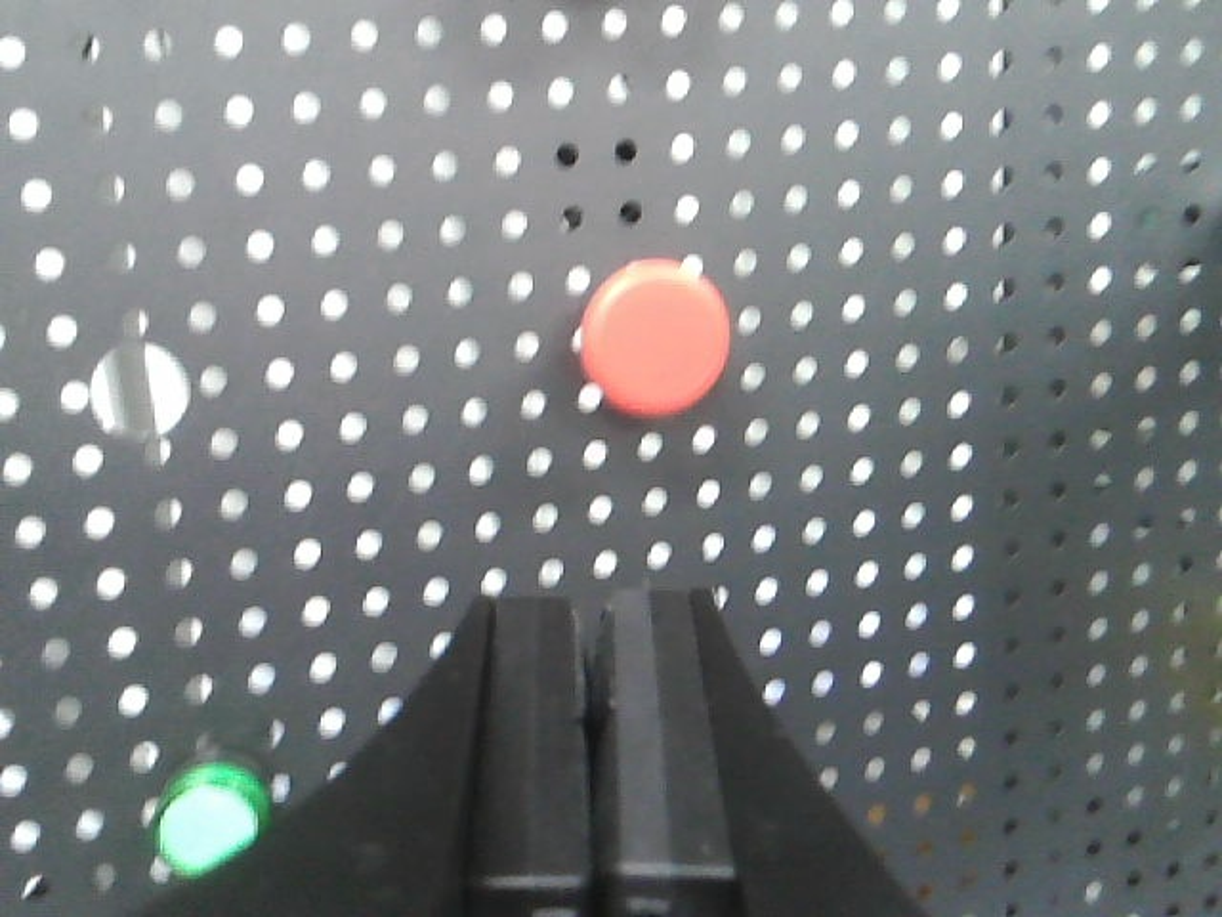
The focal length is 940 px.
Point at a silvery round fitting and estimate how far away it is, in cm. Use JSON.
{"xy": [140, 392], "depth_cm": 23.5}
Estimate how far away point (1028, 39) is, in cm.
26.8
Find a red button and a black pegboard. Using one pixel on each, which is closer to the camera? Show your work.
Red button: at (653, 339), depth ~ 24.4 cm
Black pegboard: at (955, 480), depth ~ 28.6 cm
Compare the depths: 24.4 < 28.6
Closer to the camera: red button
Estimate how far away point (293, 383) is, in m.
0.24
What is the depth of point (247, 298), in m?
0.24
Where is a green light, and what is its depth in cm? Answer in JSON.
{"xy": [207, 816], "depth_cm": 24.5}
